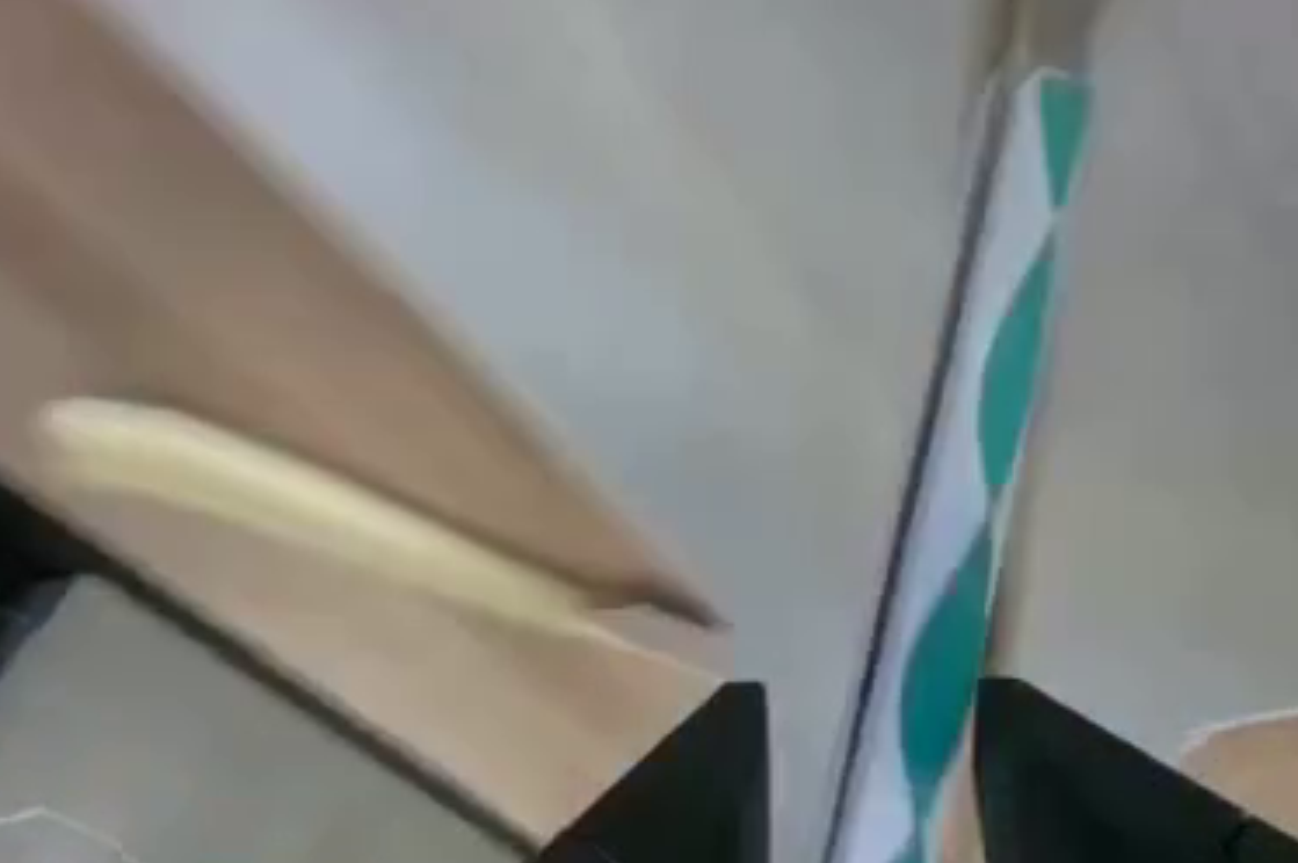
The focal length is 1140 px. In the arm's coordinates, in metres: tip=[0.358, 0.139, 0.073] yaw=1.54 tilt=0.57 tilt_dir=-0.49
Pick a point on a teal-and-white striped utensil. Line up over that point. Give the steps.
Teal-and-white striped utensil: pixel (937, 555)
Where the gripper would land: (896, 739)
Gap right in the picture: about 0.000 m
Gap up in the picture: about 0.015 m
Picture right, in the arm's axes = (cos(yaw), sin(yaw)) = (cos(1.54), sin(1.54)) = (0.031, 1.000)
Picture up, in the arm's axes = (-sin(yaw), cos(yaw)) = (-1.000, 0.031)
Move = gap right * picture right + gap up * picture up = 0.000 * (0.031, 1.000) + 0.015 * (-1.000, 0.031) = (-0.015, 0.000) m
Goal = tip + move = (0.358, 0.139) + (-0.015, 0.000) = (0.343, 0.139) m
Distance to move = sqrt((-0.015)^2 + 0.000^2) = 0.015 m
Lined up before moving (within 0.02 m)? 0.015 < 0.02, so yes
